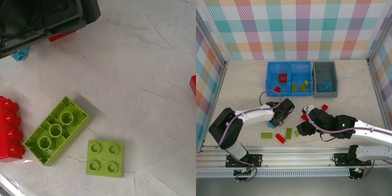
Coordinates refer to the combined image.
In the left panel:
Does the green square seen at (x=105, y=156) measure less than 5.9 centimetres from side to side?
Yes
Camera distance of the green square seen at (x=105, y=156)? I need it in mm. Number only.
256
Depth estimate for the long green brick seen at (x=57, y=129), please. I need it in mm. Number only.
283
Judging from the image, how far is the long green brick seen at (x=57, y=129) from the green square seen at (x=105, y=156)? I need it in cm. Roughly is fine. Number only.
6
